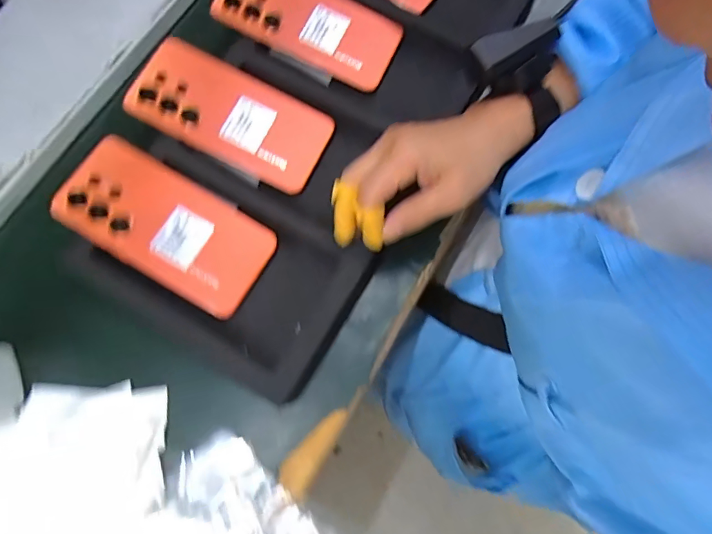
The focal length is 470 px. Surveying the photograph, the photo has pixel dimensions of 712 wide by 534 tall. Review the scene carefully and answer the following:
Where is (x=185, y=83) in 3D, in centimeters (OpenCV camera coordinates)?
(-14.9, -16.2, 40.3)

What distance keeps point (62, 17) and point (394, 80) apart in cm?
33.6

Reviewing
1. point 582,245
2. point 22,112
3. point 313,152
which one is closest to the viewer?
point 582,245

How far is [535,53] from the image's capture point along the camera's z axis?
0.333 meters

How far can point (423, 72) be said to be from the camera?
43.3 cm

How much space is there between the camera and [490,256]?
17.08 inches

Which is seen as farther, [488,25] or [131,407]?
[488,25]

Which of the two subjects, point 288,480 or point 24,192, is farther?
point 24,192

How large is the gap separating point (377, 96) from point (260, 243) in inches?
7.10

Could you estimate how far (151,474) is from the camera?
0.376 m

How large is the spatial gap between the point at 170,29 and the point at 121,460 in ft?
1.332

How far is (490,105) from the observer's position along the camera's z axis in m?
0.351

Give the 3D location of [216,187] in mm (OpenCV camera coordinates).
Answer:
(-121, -70, 406)

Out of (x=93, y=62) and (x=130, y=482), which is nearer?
(x=130, y=482)

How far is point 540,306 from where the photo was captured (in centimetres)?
25.6

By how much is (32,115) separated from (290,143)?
285 mm

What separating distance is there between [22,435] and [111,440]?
0.065 metres

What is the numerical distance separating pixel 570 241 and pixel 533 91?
146mm

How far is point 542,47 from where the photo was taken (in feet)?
1.105

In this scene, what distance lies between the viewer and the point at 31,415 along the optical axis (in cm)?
37.8

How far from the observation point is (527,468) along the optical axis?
42.3cm

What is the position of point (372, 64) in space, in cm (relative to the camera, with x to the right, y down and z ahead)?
(1.7, -19.8, 44.2)

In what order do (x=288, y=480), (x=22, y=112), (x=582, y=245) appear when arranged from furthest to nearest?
(x=22, y=112), (x=288, y=480), (x=582, y=245)
